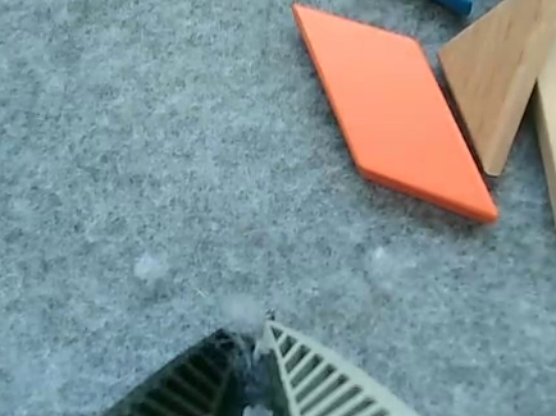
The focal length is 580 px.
Give me the depth of point (386, 347).
=> 14.0 cm
Can you tell how far point (41, 117) is from the camera?
=> 17.7 cm
I'm trying to figure out if point (437, 344) or point (327, 105) is closer to the camera. Which?
=> point (437, 344)
